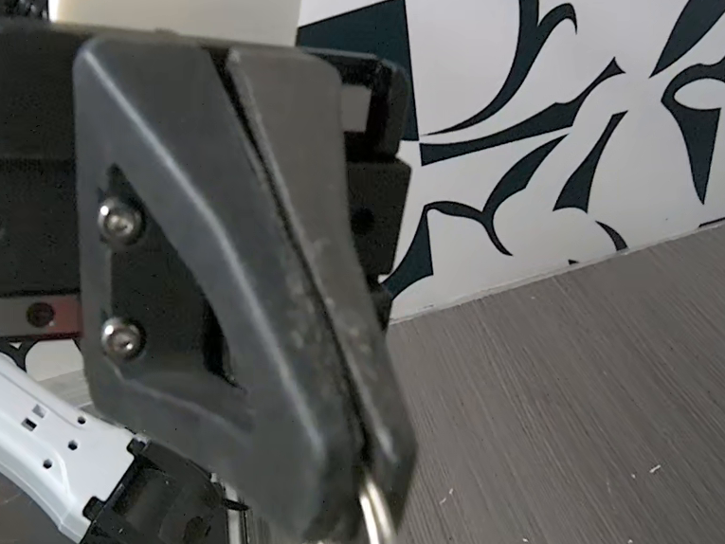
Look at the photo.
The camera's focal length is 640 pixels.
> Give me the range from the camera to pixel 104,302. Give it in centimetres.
11.0 cm
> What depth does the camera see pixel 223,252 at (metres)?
0.081 m
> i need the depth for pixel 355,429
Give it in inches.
2.7 in
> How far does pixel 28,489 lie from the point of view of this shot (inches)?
15.2 in
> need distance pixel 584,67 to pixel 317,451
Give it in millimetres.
690 mm
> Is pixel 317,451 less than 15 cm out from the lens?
yes
